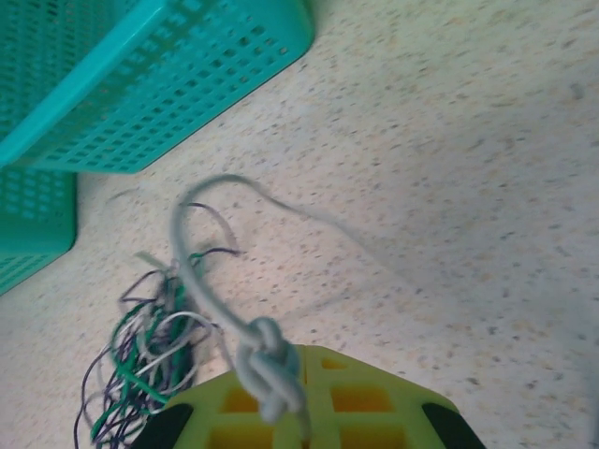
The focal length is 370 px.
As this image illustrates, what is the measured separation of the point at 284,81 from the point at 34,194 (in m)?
0.240

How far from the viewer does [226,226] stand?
0.809 feet

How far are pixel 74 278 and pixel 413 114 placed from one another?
0.321 metres

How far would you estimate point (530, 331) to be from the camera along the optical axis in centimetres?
14.7

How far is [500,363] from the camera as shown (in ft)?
0.492

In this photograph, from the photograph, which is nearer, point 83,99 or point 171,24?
point 171,24

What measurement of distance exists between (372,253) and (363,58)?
11.7 centimetres

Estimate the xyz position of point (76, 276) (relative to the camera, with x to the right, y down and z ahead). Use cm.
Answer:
(-20.6, 4.4, 33.3)

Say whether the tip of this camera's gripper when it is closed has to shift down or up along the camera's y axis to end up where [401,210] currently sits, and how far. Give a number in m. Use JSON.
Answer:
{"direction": "up", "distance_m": 0.043}

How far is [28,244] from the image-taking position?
305 millimetres

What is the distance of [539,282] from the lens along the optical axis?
0.488 ft

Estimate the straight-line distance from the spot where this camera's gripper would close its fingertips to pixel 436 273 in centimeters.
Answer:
10.0

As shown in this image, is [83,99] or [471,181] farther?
[83,99]

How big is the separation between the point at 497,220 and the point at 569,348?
57 mm

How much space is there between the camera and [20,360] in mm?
356

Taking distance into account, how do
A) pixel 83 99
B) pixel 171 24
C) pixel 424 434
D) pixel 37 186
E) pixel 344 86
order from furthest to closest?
pixel 37 186 → pixel 344 86 → pixel 83 99 → pixel 171 24 → pixel 424 434

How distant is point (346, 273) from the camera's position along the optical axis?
0.638ft

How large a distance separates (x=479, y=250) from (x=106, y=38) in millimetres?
195

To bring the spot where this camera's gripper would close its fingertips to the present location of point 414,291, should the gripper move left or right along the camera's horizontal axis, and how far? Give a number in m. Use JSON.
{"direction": "right", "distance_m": 0.053}

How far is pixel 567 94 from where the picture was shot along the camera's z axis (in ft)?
0.517

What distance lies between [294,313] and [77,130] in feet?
0.557

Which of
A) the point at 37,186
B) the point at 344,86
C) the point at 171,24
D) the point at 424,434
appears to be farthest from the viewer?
the point at 37,186

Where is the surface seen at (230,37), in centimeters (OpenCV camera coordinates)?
(-3.8, -10.2, 19.5)

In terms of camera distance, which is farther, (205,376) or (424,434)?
(205,376)

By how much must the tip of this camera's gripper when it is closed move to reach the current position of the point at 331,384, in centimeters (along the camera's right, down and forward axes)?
(0.5, -0.4, -2.3)

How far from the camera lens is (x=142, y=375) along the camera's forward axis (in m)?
0.231

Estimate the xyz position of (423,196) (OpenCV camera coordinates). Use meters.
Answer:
(0.061, -0.016, 0.181)
